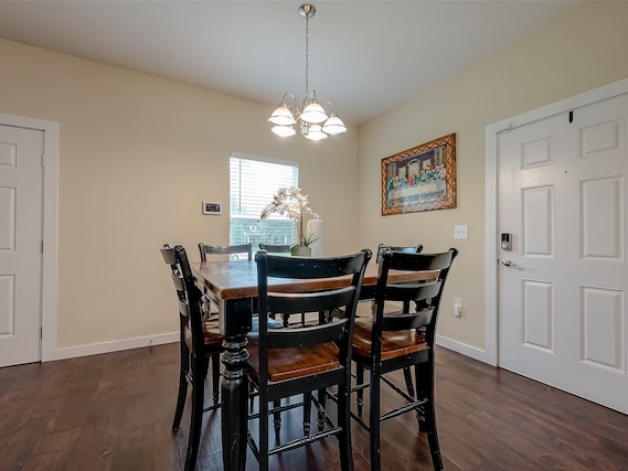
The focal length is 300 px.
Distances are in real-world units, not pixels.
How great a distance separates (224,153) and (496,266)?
9.42ft

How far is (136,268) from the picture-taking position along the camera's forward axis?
2.89m

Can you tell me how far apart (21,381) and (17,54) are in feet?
8.49

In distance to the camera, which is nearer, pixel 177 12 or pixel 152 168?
pixel 177 12

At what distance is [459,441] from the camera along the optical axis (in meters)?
1.57

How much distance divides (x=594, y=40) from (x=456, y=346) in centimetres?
255

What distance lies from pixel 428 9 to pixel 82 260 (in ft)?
11.3

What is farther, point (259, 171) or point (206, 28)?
point (259, 171)

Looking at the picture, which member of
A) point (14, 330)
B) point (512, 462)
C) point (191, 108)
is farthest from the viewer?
point (191, 108)

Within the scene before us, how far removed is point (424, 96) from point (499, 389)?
2799 millimetres

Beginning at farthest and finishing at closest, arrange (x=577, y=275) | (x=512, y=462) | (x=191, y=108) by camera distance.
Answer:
1. (x=191, y=108)
2. (x=577, y=275)
3. (x=512, y=462)

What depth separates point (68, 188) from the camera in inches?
104

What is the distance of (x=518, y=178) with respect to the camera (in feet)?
7.95

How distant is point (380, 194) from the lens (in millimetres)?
3828

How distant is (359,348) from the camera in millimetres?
1364

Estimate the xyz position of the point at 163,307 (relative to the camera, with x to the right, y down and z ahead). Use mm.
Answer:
(-1499, 716, 2998)

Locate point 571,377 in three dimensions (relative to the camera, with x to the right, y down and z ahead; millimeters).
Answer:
(1765, 978, 2089)

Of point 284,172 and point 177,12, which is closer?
point 177,12

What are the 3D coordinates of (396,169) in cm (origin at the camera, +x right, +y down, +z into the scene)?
(97, -78, 354)

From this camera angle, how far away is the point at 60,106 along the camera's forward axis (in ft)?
8.56

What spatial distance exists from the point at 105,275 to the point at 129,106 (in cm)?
162

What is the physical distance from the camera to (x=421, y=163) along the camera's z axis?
128 inches

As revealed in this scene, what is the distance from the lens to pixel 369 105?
3.56 metres
